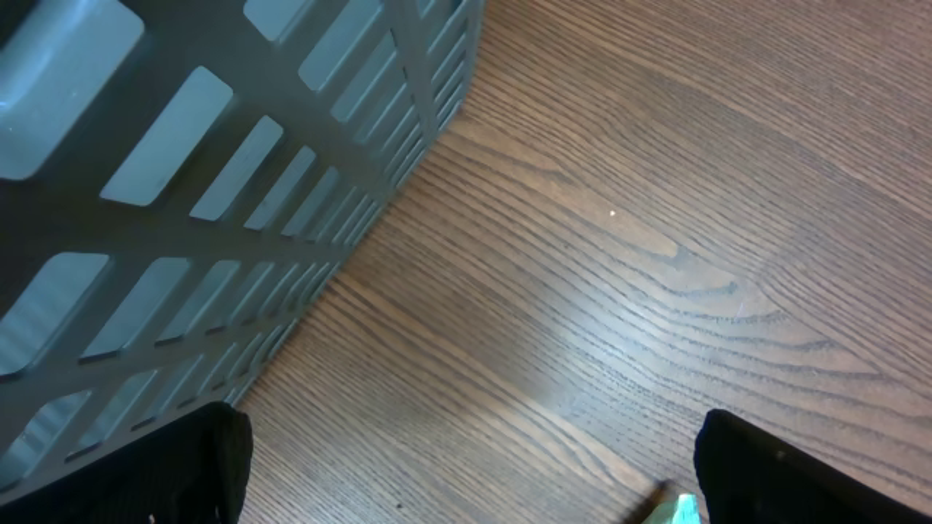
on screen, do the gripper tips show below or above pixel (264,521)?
The gripper tips appear above pixel (264,521) in the shot.
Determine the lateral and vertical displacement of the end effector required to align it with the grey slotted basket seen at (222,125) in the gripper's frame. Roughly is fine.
The offset is 0.05 metres to the left and 0.06 metres up.
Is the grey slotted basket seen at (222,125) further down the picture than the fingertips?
No.
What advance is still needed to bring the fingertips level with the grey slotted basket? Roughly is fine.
Approximately 0.03 metres.
